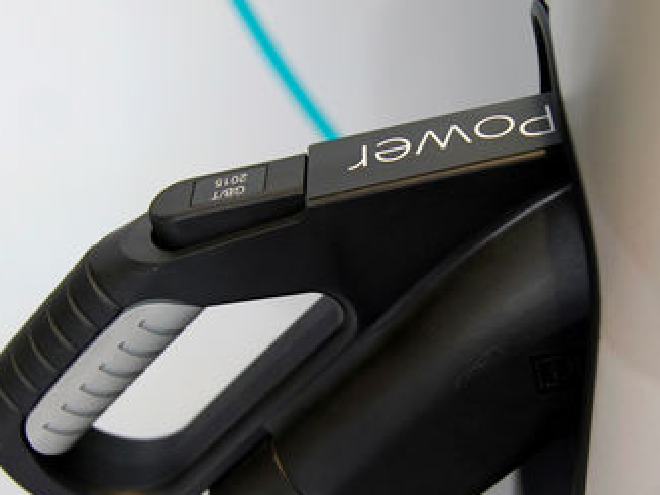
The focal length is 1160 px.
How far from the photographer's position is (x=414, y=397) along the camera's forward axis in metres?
0.29

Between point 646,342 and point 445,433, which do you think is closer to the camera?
point 646,342

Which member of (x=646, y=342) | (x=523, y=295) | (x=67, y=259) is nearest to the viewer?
(x=646, y=342)

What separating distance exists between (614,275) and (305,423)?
4.5 inches

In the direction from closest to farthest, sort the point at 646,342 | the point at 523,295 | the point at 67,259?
1. the point at 646,342
2. the point at 523,295
3. the point at 67,259

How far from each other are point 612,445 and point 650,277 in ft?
0.14

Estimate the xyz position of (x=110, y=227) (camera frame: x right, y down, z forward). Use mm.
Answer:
(-97, -9, 534)

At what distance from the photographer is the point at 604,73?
22 cm

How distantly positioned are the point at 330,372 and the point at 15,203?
10.3 inches

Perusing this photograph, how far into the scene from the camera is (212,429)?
366 mm

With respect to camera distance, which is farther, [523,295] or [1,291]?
[1,291]

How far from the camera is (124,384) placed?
1.13 feet

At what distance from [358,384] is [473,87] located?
0.79 ft

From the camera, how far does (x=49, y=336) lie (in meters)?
0.33

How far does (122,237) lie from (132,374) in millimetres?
45

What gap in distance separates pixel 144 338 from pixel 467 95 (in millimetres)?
230

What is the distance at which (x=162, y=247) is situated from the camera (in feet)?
1.02

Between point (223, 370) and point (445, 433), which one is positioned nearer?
point (445, 433)

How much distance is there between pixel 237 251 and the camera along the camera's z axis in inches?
11.7

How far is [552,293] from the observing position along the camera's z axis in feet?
0.86

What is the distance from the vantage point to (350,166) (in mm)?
295

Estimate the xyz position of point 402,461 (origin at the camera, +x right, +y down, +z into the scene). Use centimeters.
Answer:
(2, 5, 30)

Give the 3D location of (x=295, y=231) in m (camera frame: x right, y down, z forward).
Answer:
(-0.01, 0.00, 0.29)
